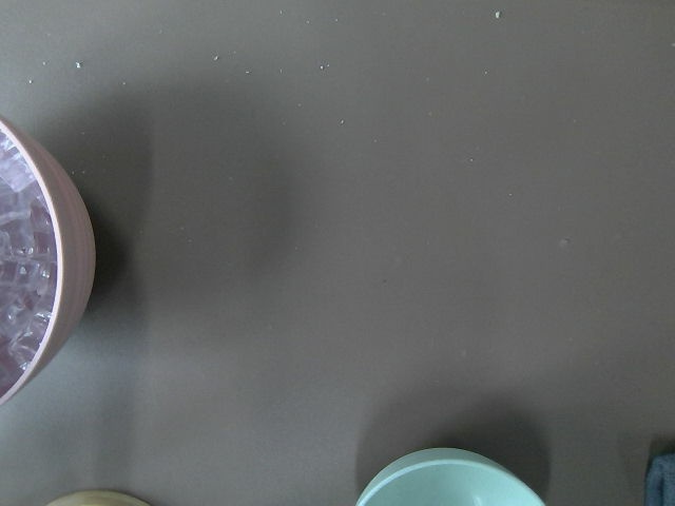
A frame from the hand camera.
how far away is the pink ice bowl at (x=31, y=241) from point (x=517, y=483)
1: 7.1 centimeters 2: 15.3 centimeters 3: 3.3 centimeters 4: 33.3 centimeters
4
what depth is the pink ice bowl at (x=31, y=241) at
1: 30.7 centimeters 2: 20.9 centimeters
1
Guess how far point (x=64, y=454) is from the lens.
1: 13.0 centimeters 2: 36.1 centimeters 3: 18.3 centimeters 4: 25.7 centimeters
2
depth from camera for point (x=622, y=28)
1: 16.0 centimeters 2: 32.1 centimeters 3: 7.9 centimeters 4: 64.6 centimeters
2
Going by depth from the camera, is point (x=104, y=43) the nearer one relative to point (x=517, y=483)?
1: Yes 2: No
2
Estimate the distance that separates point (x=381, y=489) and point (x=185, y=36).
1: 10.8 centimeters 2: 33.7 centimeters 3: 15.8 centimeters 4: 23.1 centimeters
2
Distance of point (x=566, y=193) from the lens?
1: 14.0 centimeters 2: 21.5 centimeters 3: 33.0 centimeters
3
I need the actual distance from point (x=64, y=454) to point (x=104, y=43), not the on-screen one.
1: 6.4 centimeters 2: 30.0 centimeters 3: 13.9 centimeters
2
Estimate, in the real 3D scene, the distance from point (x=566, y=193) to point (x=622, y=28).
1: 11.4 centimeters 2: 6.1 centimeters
1
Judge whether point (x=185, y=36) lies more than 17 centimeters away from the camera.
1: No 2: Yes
2
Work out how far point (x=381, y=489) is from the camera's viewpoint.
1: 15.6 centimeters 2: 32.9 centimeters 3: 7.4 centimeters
2
